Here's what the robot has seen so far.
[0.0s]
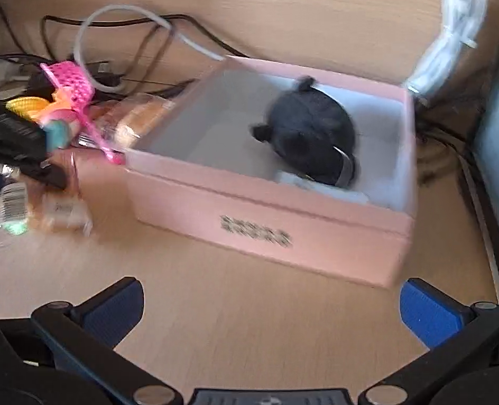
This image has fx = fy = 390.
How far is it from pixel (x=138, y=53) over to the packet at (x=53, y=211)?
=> 26.2 centimetres
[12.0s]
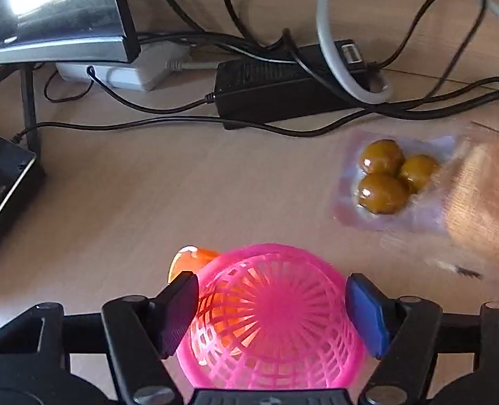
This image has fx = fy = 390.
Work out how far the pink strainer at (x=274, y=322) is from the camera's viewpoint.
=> 11.9 centimetres
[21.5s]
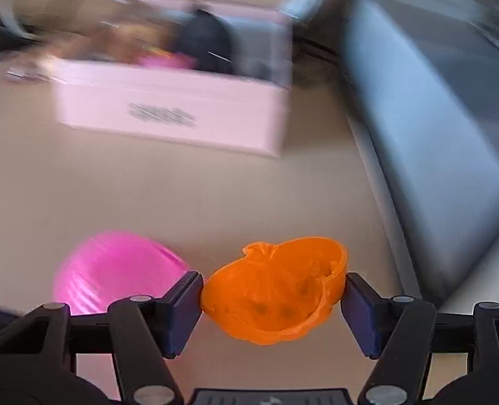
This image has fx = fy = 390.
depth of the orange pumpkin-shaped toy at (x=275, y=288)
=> 12.2 centimetres
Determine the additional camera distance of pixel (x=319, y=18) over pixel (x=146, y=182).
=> 15.0 centimetres
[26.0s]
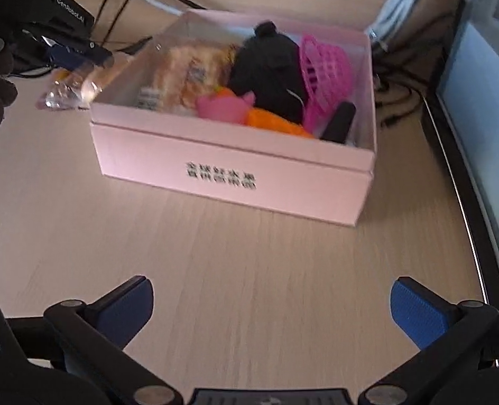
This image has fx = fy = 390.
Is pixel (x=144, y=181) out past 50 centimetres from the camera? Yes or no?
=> no
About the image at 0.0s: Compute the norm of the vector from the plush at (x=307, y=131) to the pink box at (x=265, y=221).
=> 9.3 centimetres
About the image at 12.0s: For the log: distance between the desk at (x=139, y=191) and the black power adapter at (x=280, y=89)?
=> 11.9 centimetres
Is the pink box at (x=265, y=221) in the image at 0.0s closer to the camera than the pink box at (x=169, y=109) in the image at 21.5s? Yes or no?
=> yes
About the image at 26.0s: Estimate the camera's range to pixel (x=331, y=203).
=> 25.7 centimetres
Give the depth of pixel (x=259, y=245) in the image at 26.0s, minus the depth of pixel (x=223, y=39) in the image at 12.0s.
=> -4.5 centimetres
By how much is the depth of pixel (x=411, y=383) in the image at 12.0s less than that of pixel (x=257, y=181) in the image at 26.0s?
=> 19.8 centimetres
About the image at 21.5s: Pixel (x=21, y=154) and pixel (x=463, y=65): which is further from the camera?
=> pixel (x=21, y=154)
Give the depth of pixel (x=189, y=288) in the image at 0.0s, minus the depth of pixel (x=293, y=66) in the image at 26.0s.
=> -4.7 centimetres
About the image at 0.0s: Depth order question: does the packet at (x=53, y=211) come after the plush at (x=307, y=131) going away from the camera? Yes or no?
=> no
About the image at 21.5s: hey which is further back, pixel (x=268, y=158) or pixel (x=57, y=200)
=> pixel (x=268, y=158)
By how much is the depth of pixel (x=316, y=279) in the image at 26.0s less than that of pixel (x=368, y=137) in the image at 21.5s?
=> 9.2 centimetres
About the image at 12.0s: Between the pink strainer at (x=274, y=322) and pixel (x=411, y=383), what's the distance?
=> 6.4 centimetres
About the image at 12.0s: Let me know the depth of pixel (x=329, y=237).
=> 20.2 centimetres
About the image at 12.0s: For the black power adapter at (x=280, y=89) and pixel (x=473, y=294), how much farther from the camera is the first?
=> 9.9 centimetres
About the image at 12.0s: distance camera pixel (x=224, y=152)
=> 26.7 centimetres
